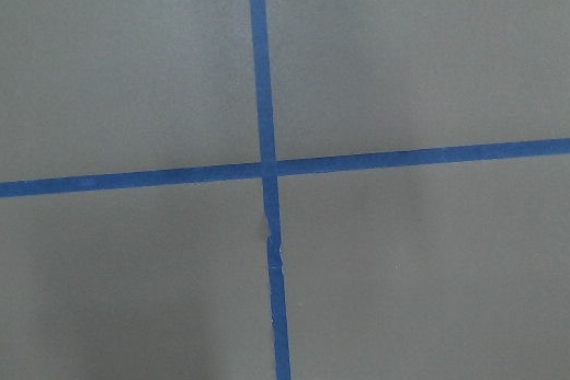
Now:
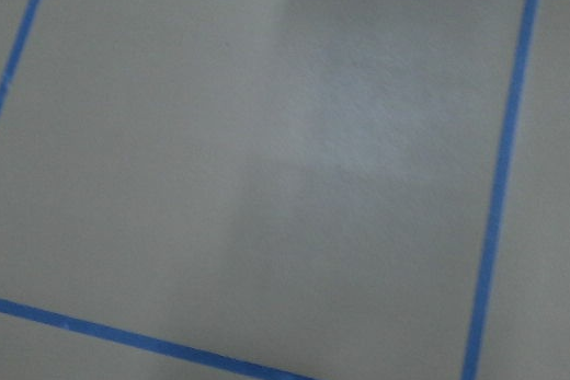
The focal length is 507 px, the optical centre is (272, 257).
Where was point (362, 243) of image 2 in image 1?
[119, 15]
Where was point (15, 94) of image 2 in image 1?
out of view
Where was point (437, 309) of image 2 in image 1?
[216, 61]
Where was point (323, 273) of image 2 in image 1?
[88, 61]
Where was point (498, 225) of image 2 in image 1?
out of view
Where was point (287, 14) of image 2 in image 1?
out of view
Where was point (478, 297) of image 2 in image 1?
[254, 35]
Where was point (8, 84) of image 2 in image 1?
out of view
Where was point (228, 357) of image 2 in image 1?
[19, 181]
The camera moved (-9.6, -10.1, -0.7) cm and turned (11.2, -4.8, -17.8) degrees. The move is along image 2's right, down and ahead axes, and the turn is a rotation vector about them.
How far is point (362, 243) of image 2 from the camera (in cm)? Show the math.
Match in image 1: (119, 15)
Lens distortion: small
Corrected for the turn = (119, 15) rotated by (-11.2, 4.8, 17.8) degrees = (232, 104)
Shift in y = 104 - 243 = -139 px
Pixels from centre = 104 - 257 = -153 px
Depth = (focal length × move down - pixels from centre × move ahead) / shift = (507 × (-10.1) - (-153) × (-0.7)) / (-139) = (-5120.7 - 107.1) / (-139) = -5227.8 / (-139) = 37.6 cm
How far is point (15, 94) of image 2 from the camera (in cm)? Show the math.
Match in image 1: out of view, so can't triangulate
Depth by eye ≈ 41.6 cm
